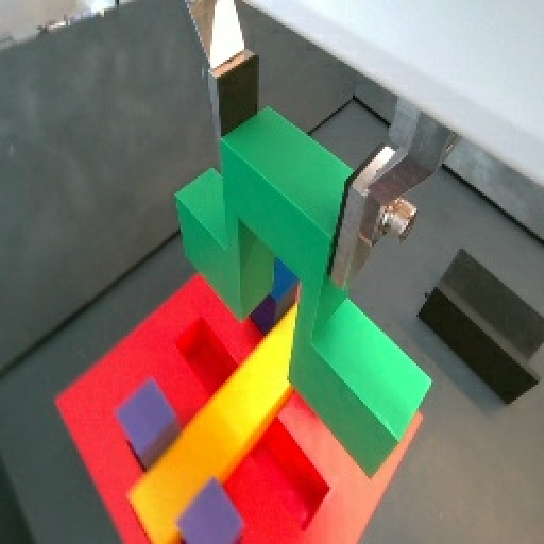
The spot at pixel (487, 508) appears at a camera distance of 320mm.
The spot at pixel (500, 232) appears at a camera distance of 499mm.
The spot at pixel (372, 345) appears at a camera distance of 176mm.
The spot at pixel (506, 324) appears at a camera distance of 403mm.
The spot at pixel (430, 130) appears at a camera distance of 91mm.
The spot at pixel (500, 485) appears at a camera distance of 330mm.
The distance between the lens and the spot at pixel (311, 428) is 288mm.
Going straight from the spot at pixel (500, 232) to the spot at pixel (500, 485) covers 292mm.
